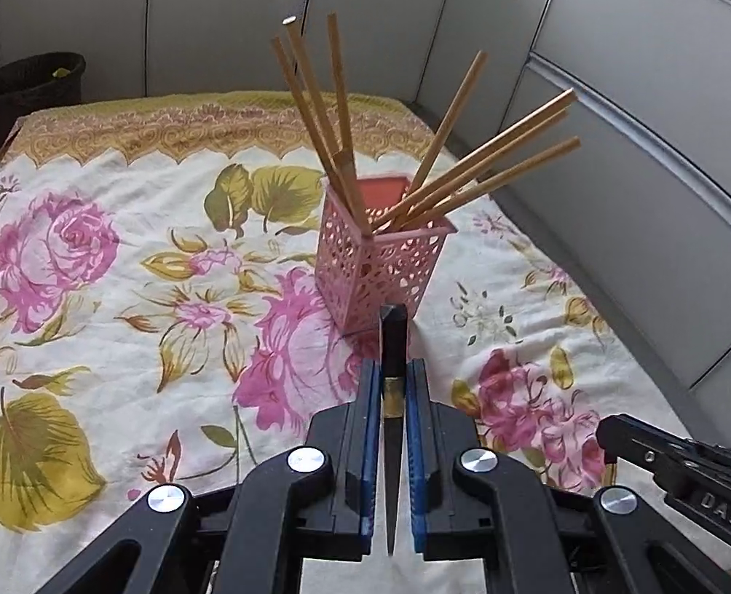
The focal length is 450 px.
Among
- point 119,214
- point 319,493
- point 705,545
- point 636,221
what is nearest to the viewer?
point 319,493

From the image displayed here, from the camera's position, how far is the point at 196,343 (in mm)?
321

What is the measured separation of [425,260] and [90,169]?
1.231ft

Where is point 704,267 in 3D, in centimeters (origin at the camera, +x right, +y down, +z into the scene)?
(57.8, -4.0, 60.9)

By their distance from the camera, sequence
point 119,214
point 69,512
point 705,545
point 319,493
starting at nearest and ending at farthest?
point 319,493, point 69,512, point 705,545, point 119,214

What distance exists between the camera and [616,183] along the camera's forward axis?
0.75 meters

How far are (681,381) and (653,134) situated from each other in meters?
0.47

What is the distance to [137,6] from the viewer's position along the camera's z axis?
2.534ft

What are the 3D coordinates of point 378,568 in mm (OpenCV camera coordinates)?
(5, 163, 234)

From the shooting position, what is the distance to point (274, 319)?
35.3 cm

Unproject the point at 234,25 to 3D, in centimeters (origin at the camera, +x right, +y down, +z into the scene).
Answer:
(-33.2, -65.1, 91.8)

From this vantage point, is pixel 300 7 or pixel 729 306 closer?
pixel 729 306

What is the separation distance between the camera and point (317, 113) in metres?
0.27

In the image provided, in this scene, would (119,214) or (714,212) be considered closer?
(119,214)

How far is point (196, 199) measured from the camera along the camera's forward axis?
1.399 feet

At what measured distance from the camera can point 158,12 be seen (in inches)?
31.81

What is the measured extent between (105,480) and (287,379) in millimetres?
149

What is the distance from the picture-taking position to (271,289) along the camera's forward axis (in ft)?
1.23

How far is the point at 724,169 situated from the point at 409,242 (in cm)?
61.8

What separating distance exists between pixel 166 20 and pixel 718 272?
1.26m

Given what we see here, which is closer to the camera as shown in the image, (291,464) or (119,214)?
(291,464)

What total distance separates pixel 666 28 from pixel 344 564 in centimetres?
88.0

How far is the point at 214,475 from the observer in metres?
0.26
